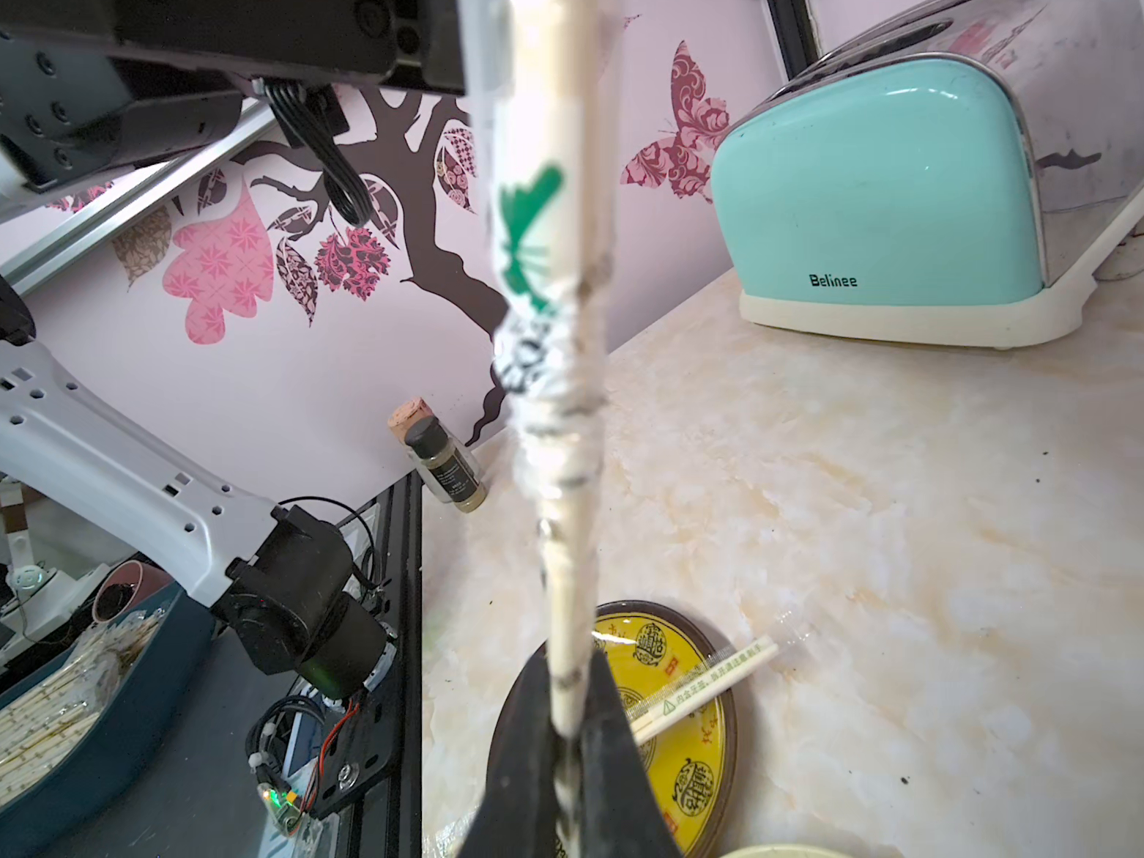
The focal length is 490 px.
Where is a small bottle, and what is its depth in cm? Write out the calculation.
Pixel: (442, 456)
Edge pixels: (416, 421), (475, 508)
Apparent size = √((475 - 416)² + (508 - 421)²) = 105 px
True size ≈ 11.2 cm
Distance from the camera = focal length × true size / apparent size = 490 × 11.2 / 105 = 52.3 cm
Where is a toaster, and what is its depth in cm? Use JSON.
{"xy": [934, 185], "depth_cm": 31.1}
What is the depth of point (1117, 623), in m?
0.213
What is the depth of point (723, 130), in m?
0.684
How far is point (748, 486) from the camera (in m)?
0.379
